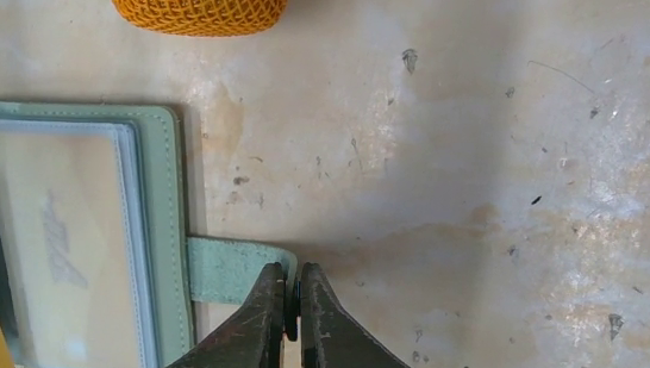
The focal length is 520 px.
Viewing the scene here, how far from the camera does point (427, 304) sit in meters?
0.14

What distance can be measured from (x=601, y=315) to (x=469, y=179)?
48 millimetres

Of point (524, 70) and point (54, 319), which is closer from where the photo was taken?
point (524, 70)

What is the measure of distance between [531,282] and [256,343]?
8.1 cm

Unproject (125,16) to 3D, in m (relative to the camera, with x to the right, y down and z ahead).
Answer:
(-0.045, -0.038, 0.116)

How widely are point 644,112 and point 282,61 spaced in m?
0.09

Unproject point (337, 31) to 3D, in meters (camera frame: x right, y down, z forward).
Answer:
(0.003, -0.040, 0.136)

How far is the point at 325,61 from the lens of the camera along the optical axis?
0.14 meters

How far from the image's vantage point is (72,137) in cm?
16.2

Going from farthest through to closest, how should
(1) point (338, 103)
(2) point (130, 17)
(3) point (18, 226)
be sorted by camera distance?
1. (3) point (18, 226)
2. (1) point (338, 103)
3. (2) point (130, 17)

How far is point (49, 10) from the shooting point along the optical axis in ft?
0.54

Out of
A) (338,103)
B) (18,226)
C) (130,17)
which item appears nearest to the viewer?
(130,17)

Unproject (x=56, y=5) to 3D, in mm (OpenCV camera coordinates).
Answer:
(-85, -57, 162)

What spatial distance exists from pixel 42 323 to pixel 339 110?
134 mm

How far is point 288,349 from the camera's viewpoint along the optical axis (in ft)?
0.35

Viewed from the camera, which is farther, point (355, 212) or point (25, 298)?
point (25, 298)

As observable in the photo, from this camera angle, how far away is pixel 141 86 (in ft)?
0.52

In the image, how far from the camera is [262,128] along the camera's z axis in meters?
0.15

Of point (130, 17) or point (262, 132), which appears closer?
point (130, 17)

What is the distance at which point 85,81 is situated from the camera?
0.16m

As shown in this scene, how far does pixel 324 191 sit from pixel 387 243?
2.3 cm

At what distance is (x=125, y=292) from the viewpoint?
16.8 cm

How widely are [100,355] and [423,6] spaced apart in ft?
0.51
